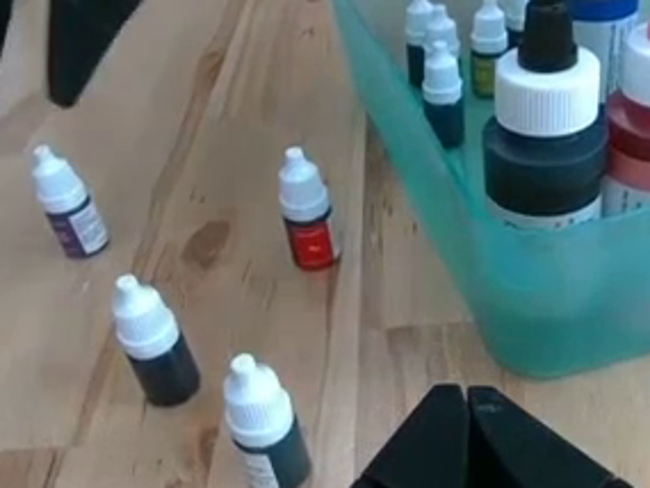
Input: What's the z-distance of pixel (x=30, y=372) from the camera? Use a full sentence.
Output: In this image, the depth of pixel (x=30, y=372) is roughly 0.276 m.
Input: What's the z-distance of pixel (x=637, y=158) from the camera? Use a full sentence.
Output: In this image, the depth of pixel (x=637, y=158) is roughly 0.198 m.
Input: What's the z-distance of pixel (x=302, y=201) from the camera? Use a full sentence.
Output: In this image, the depth of pixel (x=302, y=201) is roughly 0.276 m.
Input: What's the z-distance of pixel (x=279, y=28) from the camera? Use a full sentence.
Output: In this image, the depth of pixel (x=279, y=28) is roughly 0.490 m.
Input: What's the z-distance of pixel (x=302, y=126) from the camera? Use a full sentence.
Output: In this image, the depth of pixel (x=302, y=126) is roughly 0.386 m.
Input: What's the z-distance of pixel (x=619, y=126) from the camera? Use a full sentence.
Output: In this image, the depth of pixel (x=619, y=126) is roughly 0.201 m.
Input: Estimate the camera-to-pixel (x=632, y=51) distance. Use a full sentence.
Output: The distance between the lens and pixel (x=632, y=51) is 0.191 m.
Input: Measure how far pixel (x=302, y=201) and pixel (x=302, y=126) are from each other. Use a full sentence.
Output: As the crow flies, pixel (x=302, y=201) to pixel (x=302, y=126) is 0.118 m.
